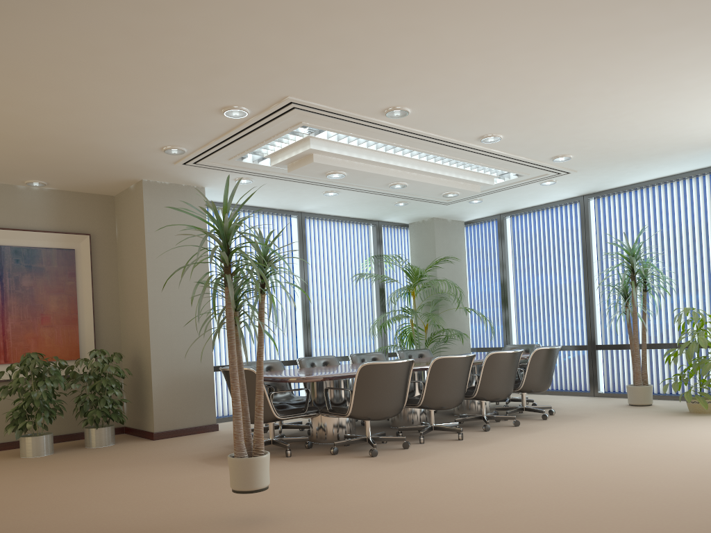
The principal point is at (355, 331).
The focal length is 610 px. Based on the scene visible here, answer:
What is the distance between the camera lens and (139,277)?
7285 mm

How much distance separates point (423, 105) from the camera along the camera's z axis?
17.3 feet

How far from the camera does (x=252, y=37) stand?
3948 mm

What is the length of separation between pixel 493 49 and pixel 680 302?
555 centimetres

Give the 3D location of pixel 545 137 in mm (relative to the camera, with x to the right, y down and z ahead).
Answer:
(1958, -2006, 6312)

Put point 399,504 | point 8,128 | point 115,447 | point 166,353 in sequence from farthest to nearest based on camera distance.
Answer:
point 166,353 → point 115,447 → point 8,128 → point 399,504

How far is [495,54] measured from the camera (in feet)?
14.3

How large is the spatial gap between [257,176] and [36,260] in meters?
2.77

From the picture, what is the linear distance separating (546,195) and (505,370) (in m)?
3.72

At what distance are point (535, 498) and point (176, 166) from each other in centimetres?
509

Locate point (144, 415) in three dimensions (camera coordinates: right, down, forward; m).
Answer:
(-2.53, 1.00, 7.33)

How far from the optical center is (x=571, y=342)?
31.3 feet

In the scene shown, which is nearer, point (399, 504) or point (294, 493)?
point (399, 504)

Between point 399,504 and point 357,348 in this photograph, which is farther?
point 357,348

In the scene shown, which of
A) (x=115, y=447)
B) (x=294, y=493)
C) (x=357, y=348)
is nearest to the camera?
(x=294, y=493)

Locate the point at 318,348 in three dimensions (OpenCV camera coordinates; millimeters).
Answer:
(-586, 259, 9651)

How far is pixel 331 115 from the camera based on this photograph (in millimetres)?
5356

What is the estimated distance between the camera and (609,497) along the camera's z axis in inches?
150

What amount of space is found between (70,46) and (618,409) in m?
6.96

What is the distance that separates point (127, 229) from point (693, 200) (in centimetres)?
738

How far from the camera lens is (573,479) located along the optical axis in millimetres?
4303

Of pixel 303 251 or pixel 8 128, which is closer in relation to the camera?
pixel 8 128

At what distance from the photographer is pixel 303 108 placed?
5162 mm
